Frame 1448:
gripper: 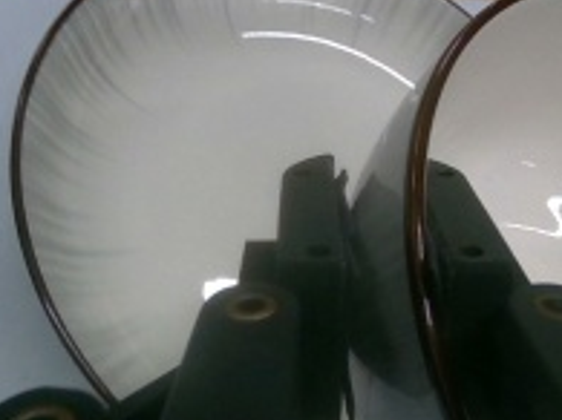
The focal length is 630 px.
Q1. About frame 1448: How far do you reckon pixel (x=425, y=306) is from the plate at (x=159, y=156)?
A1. 12 cm

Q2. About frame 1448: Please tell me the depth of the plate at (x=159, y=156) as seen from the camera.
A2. 18 cm

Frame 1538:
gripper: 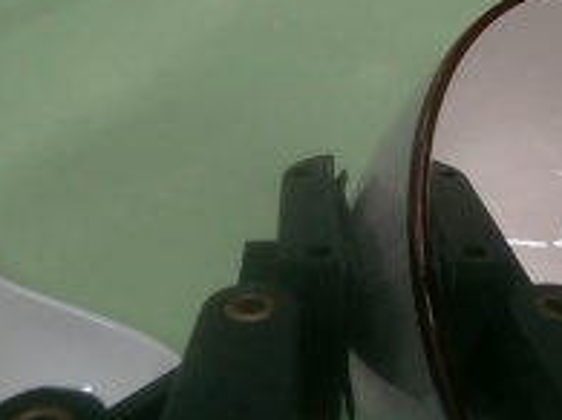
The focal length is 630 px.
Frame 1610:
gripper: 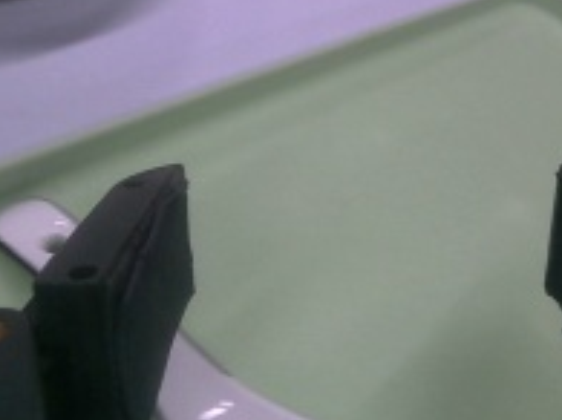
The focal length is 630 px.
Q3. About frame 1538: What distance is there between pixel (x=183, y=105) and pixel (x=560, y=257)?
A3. 11 cm

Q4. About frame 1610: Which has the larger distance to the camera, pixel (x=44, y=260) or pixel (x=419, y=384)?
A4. Pixel (x=419, y=384)

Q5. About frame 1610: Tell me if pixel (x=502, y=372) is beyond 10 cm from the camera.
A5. Yes

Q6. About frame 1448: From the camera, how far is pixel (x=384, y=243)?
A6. 8 cm

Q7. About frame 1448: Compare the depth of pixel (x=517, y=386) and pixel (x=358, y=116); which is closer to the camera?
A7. Pixel (x=517, y=386)

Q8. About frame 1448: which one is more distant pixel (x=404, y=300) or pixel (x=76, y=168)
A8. Pixel (x=76, y=168)

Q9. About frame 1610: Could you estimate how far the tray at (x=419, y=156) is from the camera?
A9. 23 cm

